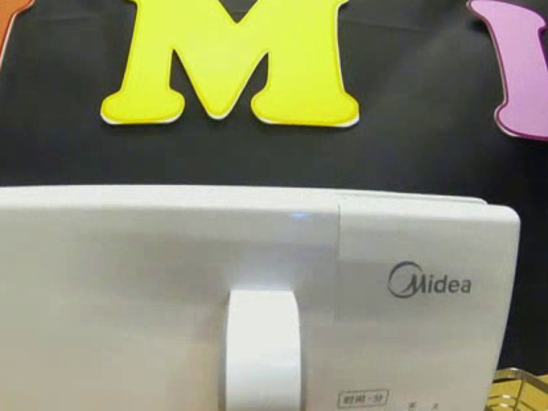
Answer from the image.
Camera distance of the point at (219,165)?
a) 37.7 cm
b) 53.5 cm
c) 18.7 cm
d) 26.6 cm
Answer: b)
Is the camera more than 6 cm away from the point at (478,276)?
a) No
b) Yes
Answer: b)
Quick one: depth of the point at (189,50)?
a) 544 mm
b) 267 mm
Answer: a)
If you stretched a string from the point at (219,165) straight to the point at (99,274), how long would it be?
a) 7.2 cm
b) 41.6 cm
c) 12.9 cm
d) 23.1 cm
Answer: b)
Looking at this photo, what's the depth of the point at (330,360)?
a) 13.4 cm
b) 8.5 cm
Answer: a)
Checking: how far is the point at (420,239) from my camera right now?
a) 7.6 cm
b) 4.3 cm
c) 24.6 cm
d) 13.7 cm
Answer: d)
